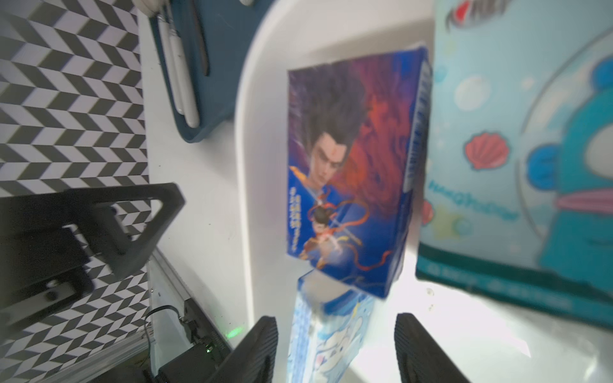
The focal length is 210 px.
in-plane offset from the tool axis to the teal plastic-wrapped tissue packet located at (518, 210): Right by 1.7 in; up by 2.5 in
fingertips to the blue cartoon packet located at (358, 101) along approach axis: 0.6 in
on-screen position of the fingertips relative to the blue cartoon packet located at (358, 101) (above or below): Below
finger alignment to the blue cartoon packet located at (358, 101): Right by 0.4 in; up by 3.3 in
